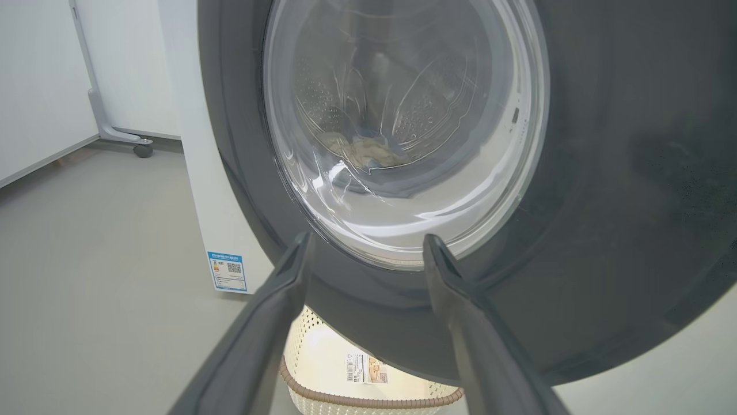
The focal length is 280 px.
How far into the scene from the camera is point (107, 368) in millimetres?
460

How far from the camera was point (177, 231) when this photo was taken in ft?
2.474

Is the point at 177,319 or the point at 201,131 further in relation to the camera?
the point at 177,319

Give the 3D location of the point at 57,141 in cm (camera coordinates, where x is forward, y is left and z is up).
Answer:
(84.2, 99.2, 18.8)

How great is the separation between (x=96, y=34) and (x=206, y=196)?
866mm

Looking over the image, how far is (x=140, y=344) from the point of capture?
50.0cm

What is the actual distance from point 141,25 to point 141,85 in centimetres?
19.1

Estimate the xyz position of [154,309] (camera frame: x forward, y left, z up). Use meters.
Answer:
(0.564, 0.440, -0.226)

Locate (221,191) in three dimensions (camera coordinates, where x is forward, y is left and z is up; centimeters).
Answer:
(45.1, 23.6, 1.4)

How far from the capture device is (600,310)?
0.157 meters

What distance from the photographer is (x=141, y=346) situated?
1.637ft

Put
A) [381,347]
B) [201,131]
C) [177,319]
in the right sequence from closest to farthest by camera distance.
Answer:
[381,347]
[201,131]
[177,319]

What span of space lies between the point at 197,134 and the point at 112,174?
815 mm

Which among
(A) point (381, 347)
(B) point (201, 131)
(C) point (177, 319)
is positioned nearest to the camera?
(A) point (381, 347)

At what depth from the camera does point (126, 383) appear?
44.5 centimetres

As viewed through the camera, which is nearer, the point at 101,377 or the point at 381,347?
the point at 381,347

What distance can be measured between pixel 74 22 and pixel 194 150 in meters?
0.885

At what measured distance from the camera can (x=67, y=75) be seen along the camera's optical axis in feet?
2.703

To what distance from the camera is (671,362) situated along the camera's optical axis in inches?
24.64

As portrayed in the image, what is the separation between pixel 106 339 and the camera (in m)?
0.497

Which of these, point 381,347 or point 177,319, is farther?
point 177,319

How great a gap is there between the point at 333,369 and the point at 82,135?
45.38 inches

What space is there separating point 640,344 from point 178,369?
2.046 feet
